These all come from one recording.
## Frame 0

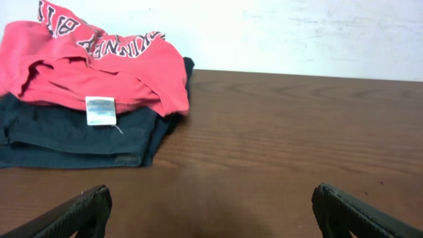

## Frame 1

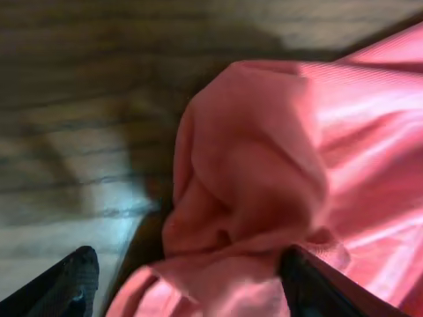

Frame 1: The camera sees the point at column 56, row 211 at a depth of 4.0 inches.
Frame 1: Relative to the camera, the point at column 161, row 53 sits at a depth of 3.7 inches.
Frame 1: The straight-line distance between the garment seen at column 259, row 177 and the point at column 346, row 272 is 3.2 inches.
